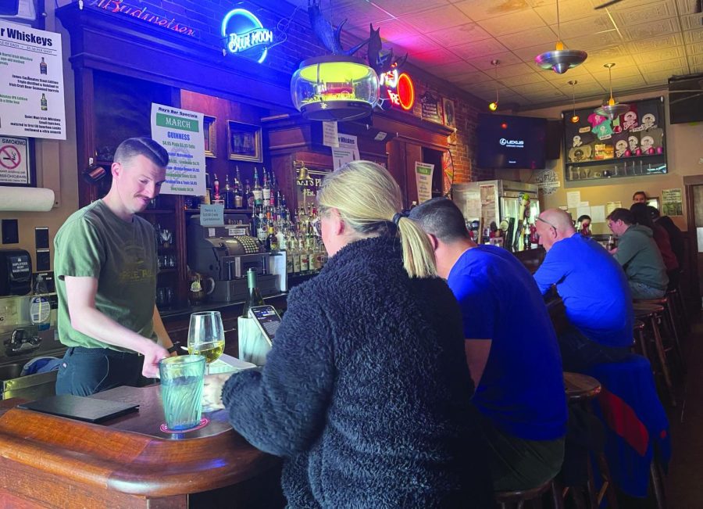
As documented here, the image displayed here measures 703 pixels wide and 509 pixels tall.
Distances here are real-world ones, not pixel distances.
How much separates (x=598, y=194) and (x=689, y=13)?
4.23m

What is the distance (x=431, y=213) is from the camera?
2443 mm

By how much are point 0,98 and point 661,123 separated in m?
9.39

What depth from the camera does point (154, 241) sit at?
235cm

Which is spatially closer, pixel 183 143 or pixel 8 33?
pixel 8 33

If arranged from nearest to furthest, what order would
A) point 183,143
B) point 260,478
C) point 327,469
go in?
point 327,469 < point 260,478 < point 183,143

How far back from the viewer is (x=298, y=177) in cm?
511

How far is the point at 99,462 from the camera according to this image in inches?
43.3

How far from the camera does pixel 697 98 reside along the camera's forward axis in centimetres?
877

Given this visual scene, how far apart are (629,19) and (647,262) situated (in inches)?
109

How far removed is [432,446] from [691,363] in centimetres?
558

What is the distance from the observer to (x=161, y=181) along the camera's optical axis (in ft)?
7.27

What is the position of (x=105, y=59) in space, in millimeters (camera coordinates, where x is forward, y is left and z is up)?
(3574, 1547, 1225)

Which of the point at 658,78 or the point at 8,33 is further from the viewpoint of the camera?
the point at 658,78

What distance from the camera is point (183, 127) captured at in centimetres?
427

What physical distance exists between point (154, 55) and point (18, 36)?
88 cm

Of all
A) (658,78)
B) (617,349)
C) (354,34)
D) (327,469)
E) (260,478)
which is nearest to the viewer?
(327,469)

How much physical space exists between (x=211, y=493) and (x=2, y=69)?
2.98m

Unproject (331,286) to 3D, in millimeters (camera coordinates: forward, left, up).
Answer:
(1181, 41, -67)

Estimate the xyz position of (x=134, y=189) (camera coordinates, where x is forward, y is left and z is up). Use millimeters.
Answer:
(2123, 811, 242)

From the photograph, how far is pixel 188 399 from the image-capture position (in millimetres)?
1196

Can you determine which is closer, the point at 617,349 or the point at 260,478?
the point at 260,478

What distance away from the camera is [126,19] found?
3.63m
